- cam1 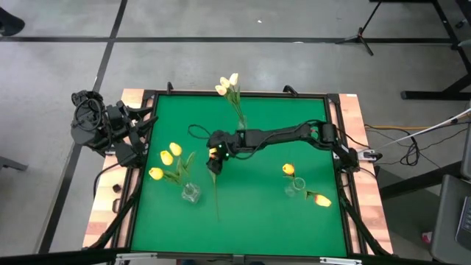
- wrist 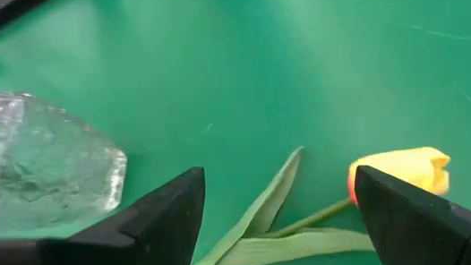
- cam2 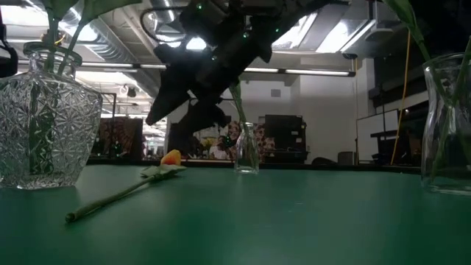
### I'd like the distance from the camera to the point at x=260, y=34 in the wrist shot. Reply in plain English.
From the lens, the point at x=260, y=34 in the wrist shot is about 22.8cm away.

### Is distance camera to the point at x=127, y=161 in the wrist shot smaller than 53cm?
Yes

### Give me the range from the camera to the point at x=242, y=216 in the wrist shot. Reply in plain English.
The range from the camera to the point at x=242, y=216 in the wrist shot is 18.2cm.

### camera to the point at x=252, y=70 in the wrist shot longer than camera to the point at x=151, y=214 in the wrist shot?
Yes

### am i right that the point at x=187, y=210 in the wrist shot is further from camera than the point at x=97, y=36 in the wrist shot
No

